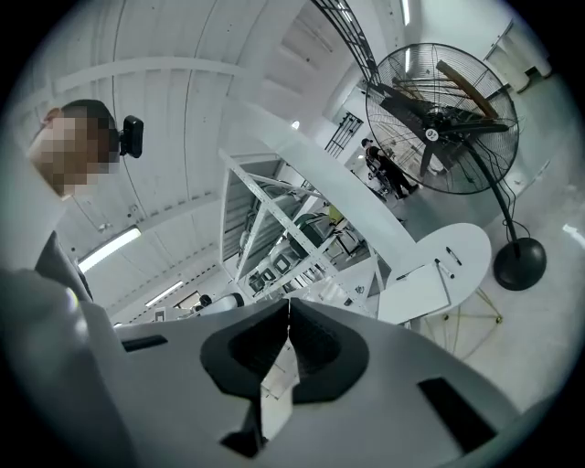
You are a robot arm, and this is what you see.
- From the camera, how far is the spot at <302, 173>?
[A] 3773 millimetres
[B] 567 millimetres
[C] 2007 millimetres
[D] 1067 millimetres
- D
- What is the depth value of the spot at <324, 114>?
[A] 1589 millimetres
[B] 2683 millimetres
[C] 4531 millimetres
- C
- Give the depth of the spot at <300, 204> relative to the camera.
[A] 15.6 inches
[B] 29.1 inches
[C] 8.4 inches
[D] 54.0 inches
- D
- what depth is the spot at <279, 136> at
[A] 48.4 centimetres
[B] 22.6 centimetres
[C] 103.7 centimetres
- C
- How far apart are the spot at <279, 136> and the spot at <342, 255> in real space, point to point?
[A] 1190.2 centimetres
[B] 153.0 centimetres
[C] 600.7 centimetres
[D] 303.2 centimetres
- D
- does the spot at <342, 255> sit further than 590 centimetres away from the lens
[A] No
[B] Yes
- A
